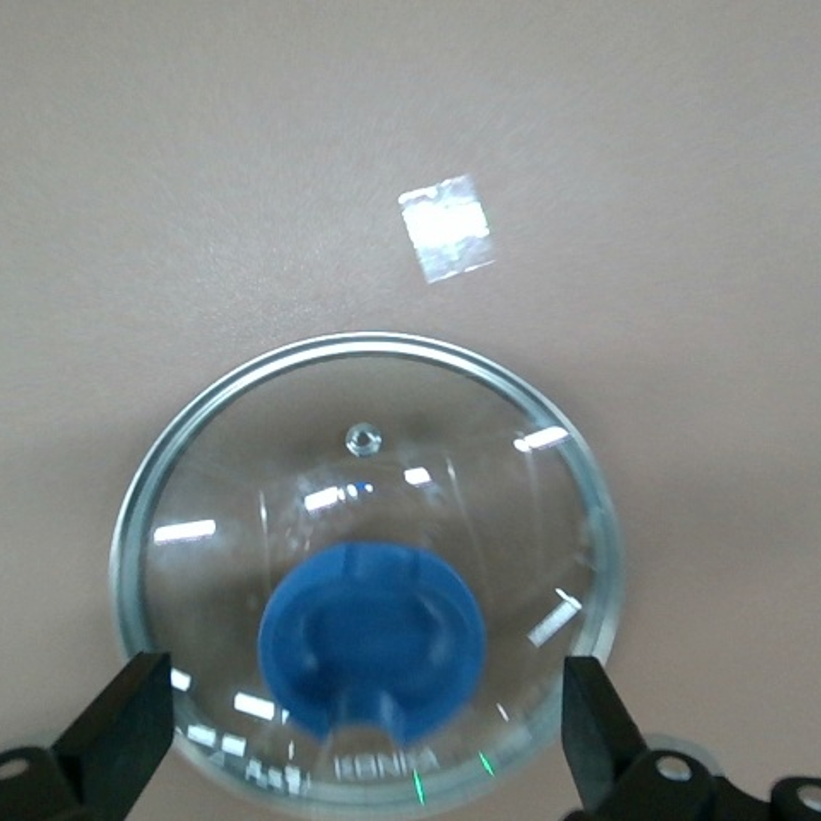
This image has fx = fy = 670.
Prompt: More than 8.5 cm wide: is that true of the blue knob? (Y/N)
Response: N.

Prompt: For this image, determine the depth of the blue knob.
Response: About 18.9 cm.

